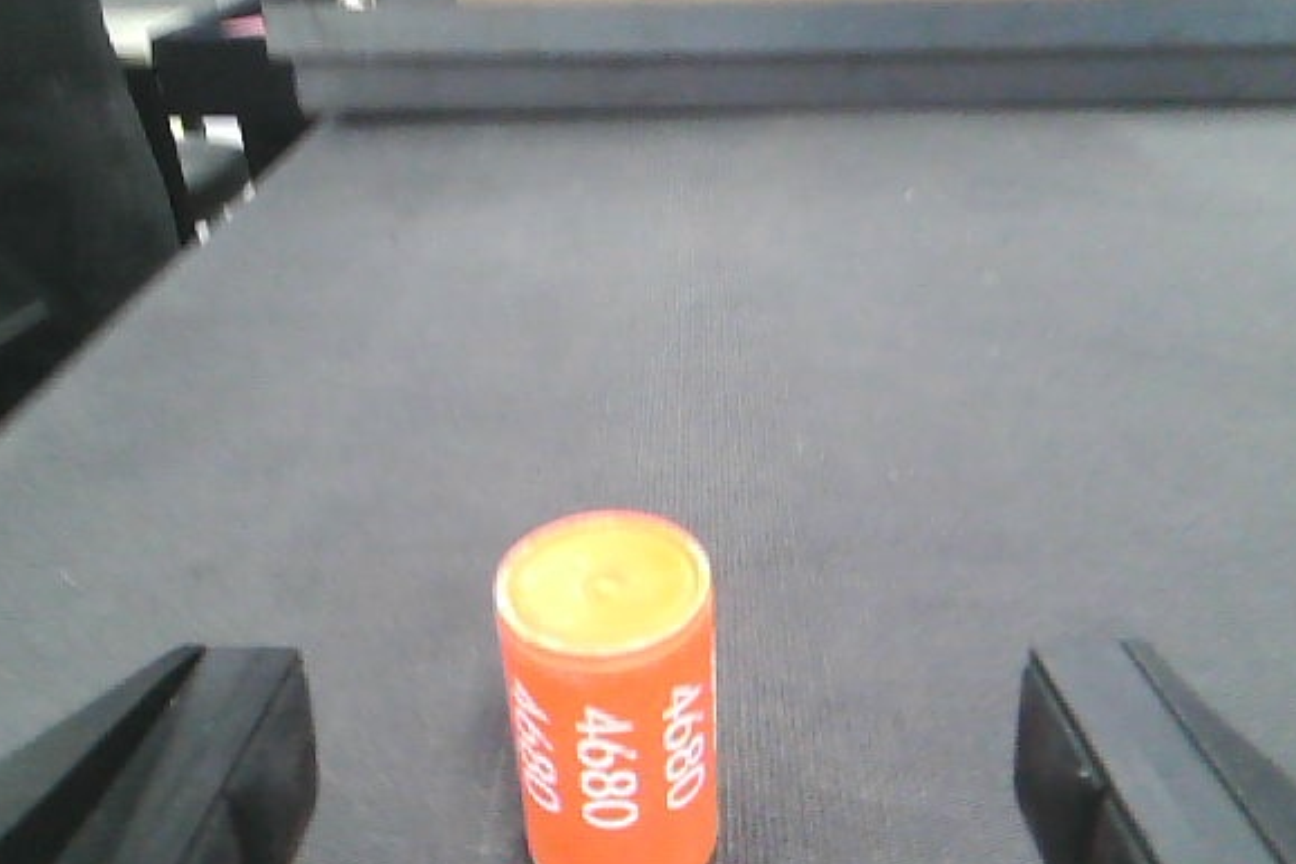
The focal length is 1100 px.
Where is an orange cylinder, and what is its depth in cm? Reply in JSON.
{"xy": [603, 592], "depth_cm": 22.2}
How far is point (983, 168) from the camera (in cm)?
66.6
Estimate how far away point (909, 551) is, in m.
0.358
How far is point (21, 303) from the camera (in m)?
0.854
